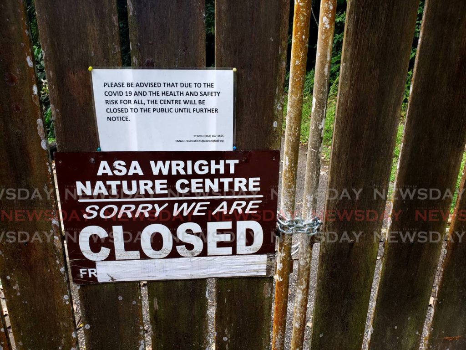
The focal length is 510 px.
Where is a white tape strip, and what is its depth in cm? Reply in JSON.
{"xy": [182, 268], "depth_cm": 112.6}
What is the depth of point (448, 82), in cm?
102.6
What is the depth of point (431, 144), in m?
1.07
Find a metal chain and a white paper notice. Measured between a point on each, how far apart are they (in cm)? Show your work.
Metal chain: at (297, 225), depth: about 111.3 cm
White paper notice: at (164, 109), depth: about 101.4 cm
Offset in the image plane: about 36.5 cm
Depth offset = 111.3 - 101.4 = 9.9 cm
Straight-line distance = sqrt(offset in the image plane^2 + depth offset^2) = sqrt(36.5^2 + 9.9^2) = 37.8 cm
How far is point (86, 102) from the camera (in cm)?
100.8
